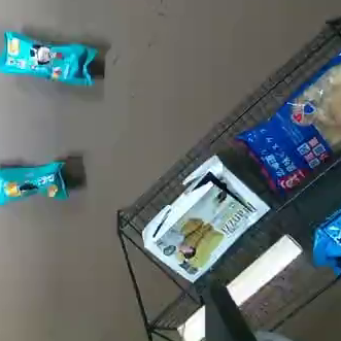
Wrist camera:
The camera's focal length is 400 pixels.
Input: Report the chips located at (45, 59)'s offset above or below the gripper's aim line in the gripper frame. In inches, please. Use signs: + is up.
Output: +5.0
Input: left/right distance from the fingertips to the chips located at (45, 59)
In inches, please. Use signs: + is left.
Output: +3.2
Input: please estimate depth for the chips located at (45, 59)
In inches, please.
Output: 20.6
